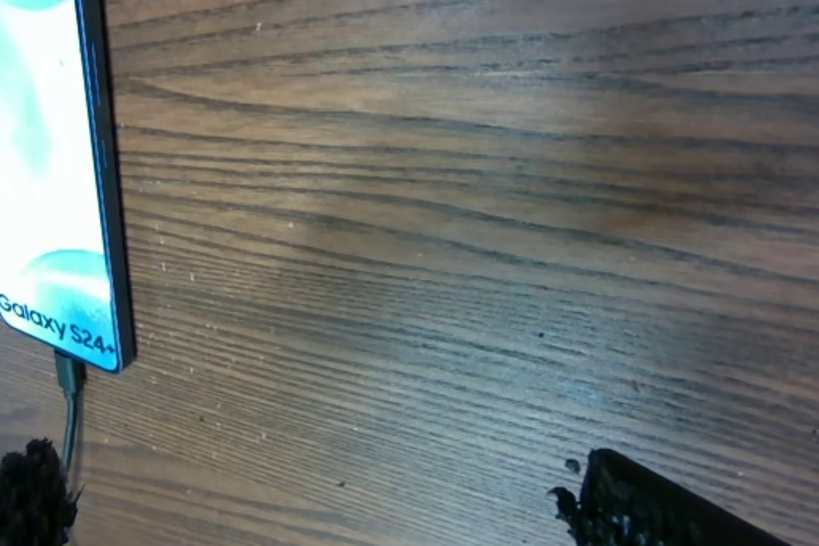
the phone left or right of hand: left
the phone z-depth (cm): 17
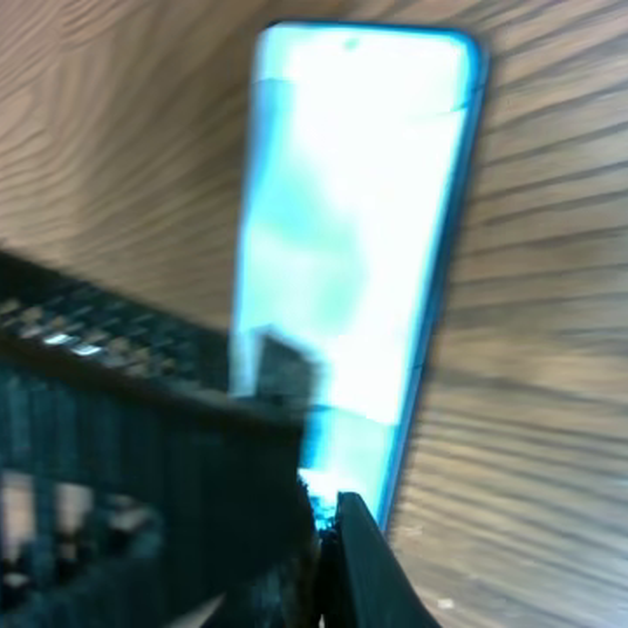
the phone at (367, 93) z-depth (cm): 15
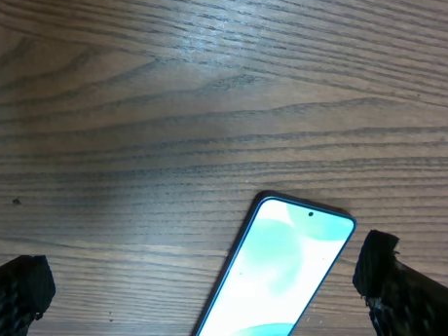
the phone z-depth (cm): 21
